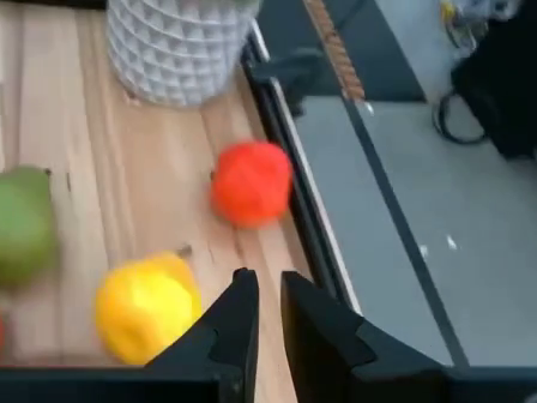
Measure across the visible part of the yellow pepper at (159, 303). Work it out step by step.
Physical size: about 7.0 cm
Edges: (98, 330), (197, 287)
Apparent size = sqrt((197 - 98)^2 + (330 - 287)^2) = 108 px
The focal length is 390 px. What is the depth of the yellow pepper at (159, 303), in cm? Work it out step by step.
Depth = focal length * physical size / apparent size = 390 * 7.0 / 108 = 25.3 cm
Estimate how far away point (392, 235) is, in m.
1.533
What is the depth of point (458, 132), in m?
1.917
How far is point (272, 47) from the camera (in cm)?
44.0
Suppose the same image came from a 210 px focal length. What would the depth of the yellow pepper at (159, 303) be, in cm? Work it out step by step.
Depth = focal length * physical size / apparent size = 210 * 7.0 / 108 = 13.6 cm
